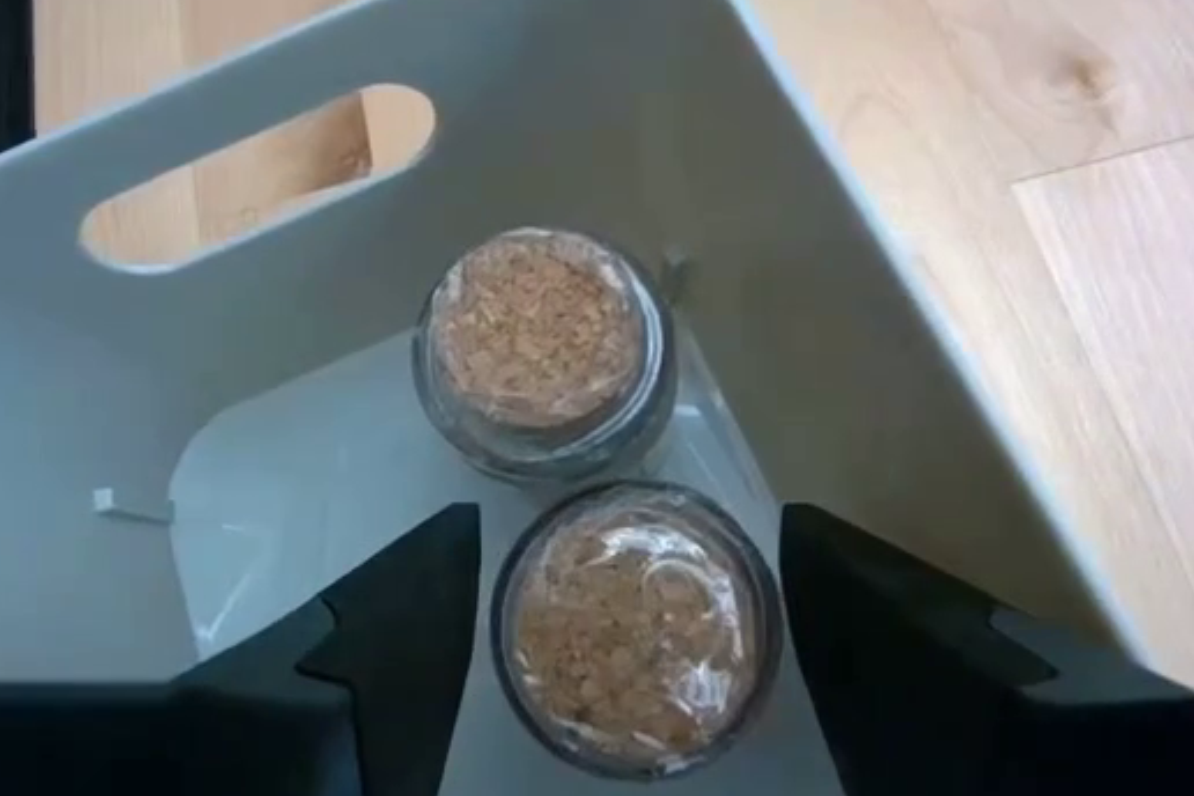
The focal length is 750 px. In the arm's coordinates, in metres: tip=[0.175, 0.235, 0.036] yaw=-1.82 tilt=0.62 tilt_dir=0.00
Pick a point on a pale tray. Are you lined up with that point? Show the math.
Pale tray: pixel (26, 399)
Going straight down, the gripper lands at: (629, 527)
Error right in the picture: about -0.107 m
Error up in the picture: about 0.024 m
Picture right, in the arm's axes = (cos(yaw), sin(yaw)) = (cos(-1.82), sin(-1.82)) = (-0.247, -0.969)
Picture up, in the arm's axes = (-sin(yaw), cos(yaw)) = (0.969, -0.247)
Move = error right * picture right + error up * picture up = -0.107 * (-0.247, -0.969) + 0.024 * (0.969, -0.247) = (0.050, 0.098) m
Goal = tip + move = (0.175, 0.235) + (0.050, 0.098) = (0.225, 0.333) m
Length of the move = sqrt(0.050^2 + 0.098^2) = 0.110 m
Lined up (within 0.02 m)? 0.110 >= 0.02, so no
